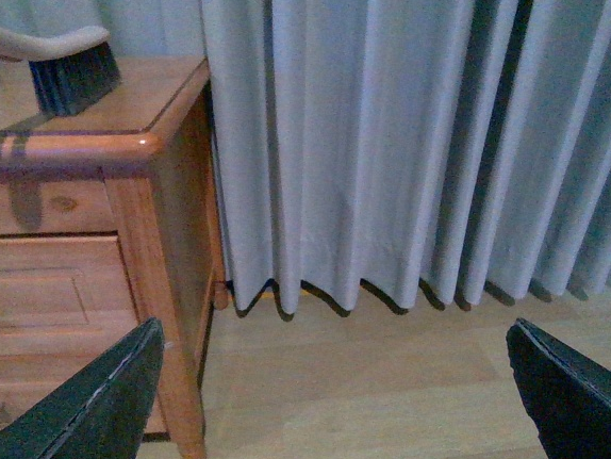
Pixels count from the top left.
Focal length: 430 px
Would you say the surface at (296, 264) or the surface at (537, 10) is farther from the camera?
the surface at (296, 264)
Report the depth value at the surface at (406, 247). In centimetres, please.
82.6cm
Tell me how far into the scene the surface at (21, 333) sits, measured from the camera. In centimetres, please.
45.4cm
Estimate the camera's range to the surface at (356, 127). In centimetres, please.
69.4cm
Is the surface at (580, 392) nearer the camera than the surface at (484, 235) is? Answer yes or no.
yes
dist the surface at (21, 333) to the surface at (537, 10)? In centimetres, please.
80.7cm
